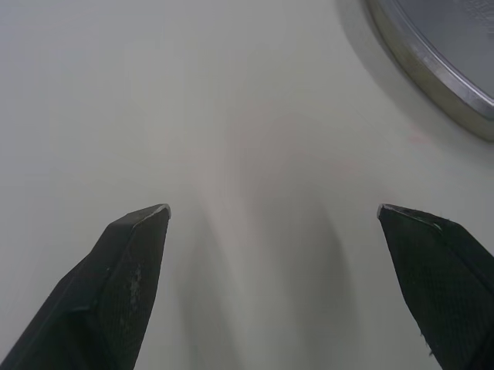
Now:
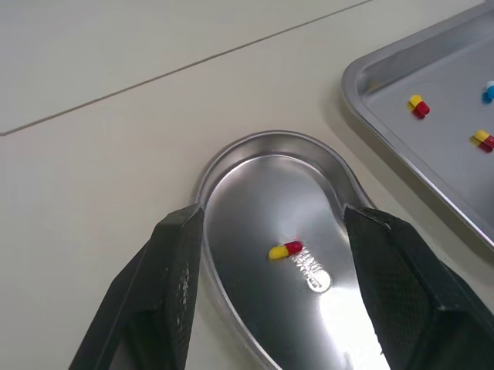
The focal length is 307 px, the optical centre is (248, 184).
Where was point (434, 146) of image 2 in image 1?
out of view
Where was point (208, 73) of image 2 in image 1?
out of view
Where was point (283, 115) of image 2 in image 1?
out of view
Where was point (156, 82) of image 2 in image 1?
out of view
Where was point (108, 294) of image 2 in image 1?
on the gripper
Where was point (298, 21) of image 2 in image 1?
out of view
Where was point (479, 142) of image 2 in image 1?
out of view
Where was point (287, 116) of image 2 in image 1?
out of view
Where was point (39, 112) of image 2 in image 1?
out of view
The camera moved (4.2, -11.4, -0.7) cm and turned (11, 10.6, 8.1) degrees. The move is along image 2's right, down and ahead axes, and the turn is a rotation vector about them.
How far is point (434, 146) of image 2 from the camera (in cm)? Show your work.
Same point in image 1: out of view, so can't triangulate
Depth by eye ≈ 23.6 cm
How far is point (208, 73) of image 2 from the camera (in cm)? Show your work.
Same point in image 1: out of view, so can't triangulate
Depth by eye ≈ 26.7 cm
